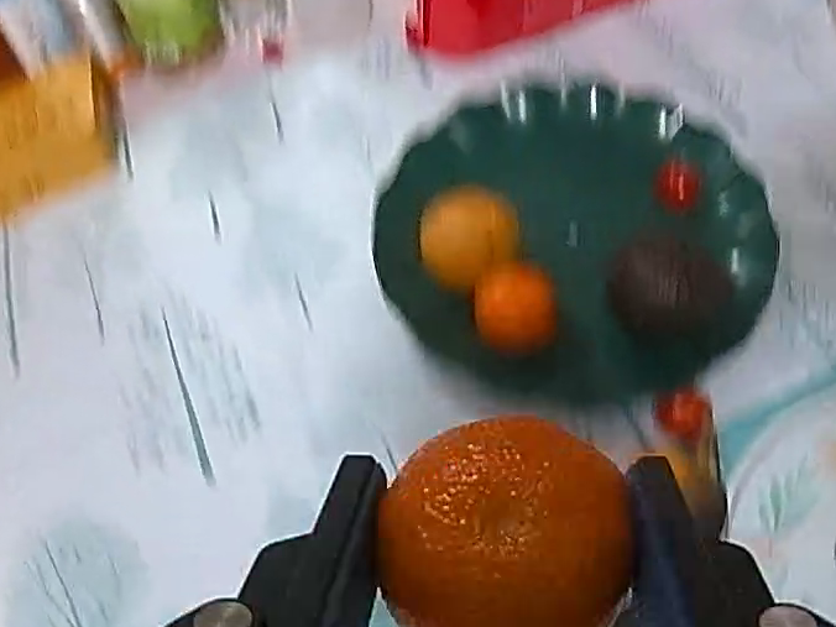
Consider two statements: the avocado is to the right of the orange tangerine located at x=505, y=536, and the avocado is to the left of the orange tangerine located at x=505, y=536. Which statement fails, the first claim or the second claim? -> the second claim
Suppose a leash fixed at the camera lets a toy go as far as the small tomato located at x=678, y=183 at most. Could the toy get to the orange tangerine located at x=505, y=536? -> yes
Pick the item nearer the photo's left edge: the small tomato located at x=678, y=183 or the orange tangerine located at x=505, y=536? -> the orange tangerine
